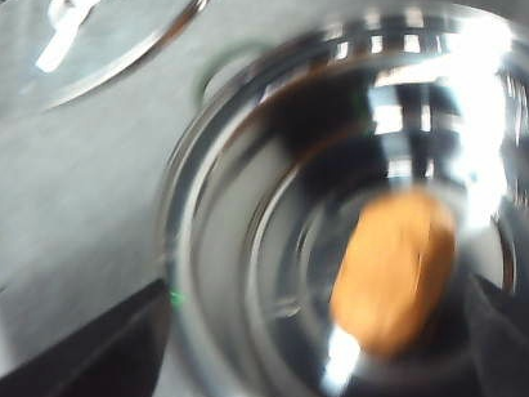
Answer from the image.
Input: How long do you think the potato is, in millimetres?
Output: 91 mm
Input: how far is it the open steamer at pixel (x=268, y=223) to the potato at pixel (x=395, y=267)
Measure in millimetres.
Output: 116 mm
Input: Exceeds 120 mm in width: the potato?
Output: No
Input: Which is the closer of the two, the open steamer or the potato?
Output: The potato
